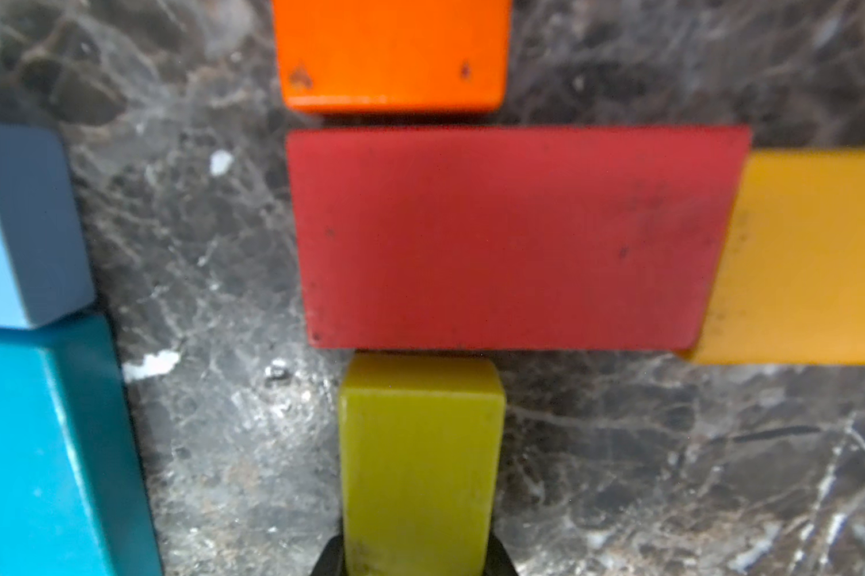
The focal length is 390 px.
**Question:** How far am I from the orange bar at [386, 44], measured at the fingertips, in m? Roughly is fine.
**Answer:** 0.10 m

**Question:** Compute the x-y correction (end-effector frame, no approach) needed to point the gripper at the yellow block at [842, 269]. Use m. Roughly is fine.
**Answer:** Right: 0.06 m / up: 0.07 m

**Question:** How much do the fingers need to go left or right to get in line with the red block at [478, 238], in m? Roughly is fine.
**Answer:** Right: 0.01 m

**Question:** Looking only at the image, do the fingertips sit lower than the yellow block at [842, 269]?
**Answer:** Yes

